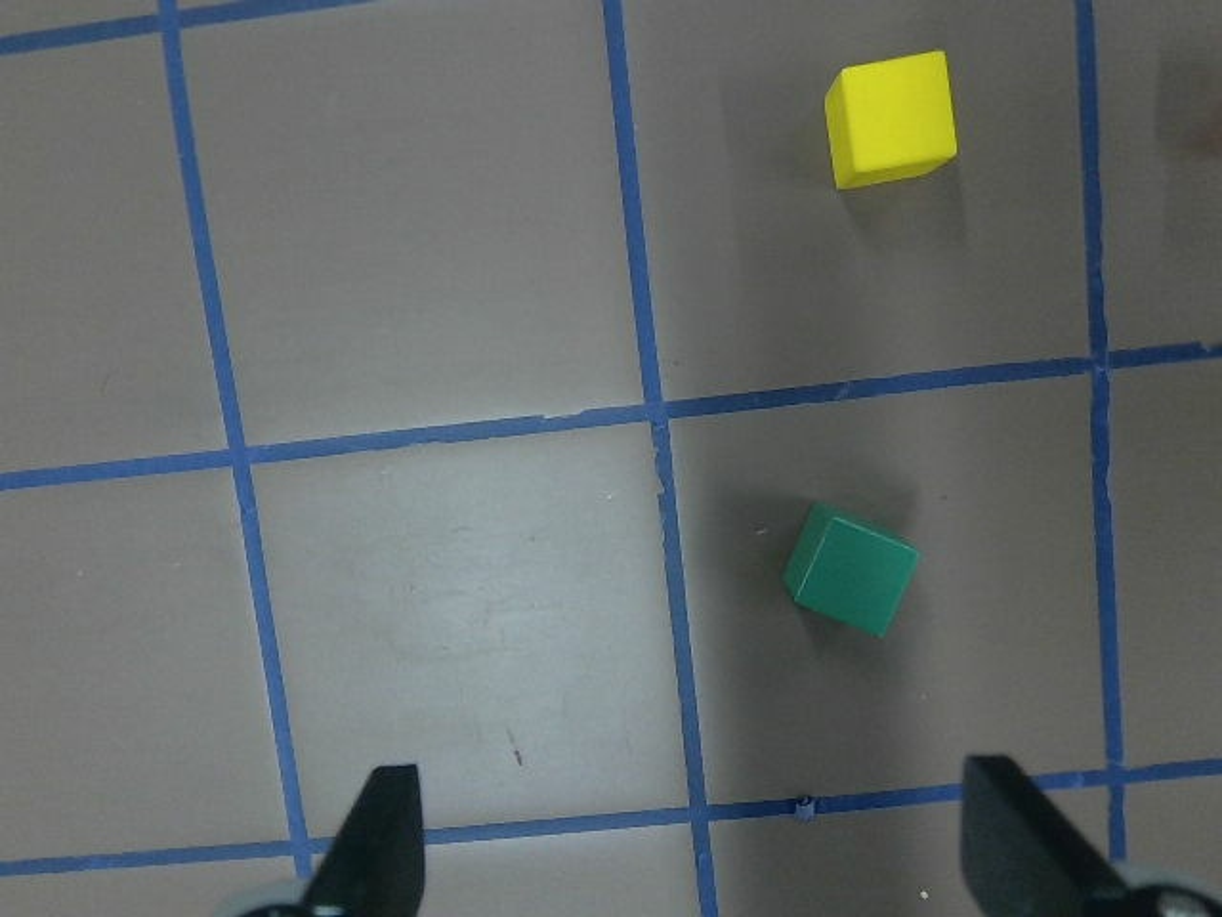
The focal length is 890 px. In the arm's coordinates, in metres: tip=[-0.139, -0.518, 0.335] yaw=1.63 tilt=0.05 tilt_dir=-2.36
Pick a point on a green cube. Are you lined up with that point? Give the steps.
Green cube: pixel (850, 568)
Spot straight below the gripper: (662, 516)
Error right in the picture ≈ 0.095 m
Error up in the picture ≈ -0.021 m
Picture right, in the arm's axes = (cos(yaw), sin(yaw)) = (cos(1.63), sin(1.63)) = (-0.059, 0.998)
Picture up, in the arm's axes = (-sin(yaw), cos(yaw)) = (-0.998, -0.059)
Move = error right × picture right + error up × picture up = 0.095 × (-0.059, 0.998) + (-0.021) × (-0.998, -0.059) = (0.015, 0.096) m
Target = tip + move = (-0.139, -0.518) + (0.015, 0.096) = (-0.124, -0.422) m
Distance to move = √(0.015² + 0.096²) = 0.097 m
Lined up (within 0.02 m)? 0.097 ≥ 0.02, so no
